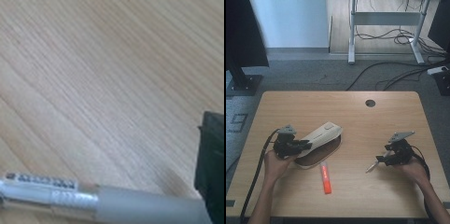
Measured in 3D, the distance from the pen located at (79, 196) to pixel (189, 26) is 85 mm.
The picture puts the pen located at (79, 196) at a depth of 115 mm.
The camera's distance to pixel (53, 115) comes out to 136 mm.
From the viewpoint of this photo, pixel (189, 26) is 156 mm away.
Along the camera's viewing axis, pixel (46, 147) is 131 mm out.
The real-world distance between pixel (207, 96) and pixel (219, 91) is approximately 5 mm.
